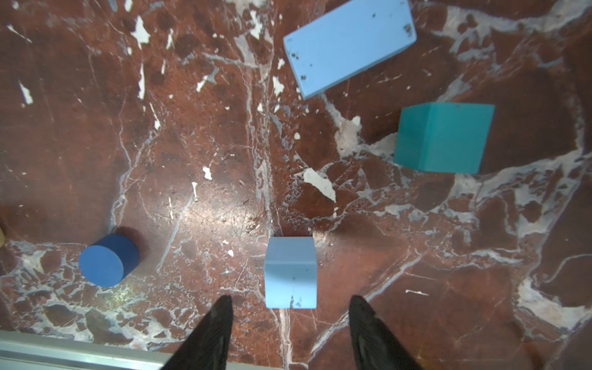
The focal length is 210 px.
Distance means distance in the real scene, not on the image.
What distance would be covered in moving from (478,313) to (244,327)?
7.03 inches

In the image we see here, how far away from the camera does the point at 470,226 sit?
0.460 feet

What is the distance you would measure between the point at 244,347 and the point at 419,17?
9.50 inches

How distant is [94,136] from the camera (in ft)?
0.439

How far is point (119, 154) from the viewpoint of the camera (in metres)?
0.136

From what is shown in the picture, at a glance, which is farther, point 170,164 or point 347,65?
point 170,164

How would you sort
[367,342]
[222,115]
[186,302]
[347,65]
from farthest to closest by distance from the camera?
[186,302], [222,115], [347,65], [367,342]

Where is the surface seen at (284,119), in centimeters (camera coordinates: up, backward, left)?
(3.8, -12.8, 0.3)

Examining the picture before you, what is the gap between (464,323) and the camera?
0.158 metres

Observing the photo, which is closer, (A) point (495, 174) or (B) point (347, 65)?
(B) point (347, 65)

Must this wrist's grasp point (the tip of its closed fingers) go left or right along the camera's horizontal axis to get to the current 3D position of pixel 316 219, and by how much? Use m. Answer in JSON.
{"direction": "right", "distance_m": 0.020}

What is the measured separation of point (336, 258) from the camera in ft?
0.487

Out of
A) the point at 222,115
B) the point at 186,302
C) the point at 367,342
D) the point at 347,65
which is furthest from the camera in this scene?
the point at 186,302

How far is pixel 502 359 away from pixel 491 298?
5.7 cm

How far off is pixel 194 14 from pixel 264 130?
7.0cm

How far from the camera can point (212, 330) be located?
2.84 inches

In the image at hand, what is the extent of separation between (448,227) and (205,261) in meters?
0.170

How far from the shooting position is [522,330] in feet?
0.520

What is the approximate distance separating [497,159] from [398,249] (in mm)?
79

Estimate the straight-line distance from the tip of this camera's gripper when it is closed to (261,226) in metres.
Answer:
0.058

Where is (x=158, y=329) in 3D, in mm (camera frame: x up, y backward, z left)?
(-108, -168, 104)

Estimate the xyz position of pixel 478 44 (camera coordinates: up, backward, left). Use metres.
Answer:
(0.074, -0.116, -0.106)

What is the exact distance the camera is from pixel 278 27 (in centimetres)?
11.6

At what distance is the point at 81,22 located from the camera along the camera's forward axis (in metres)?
0.119

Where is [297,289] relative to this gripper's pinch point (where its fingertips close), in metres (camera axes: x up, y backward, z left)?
(-0.005, -0.025, -0.006)

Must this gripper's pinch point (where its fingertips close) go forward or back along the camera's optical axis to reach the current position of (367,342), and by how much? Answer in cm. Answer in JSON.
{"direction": "back", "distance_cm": 2.1}
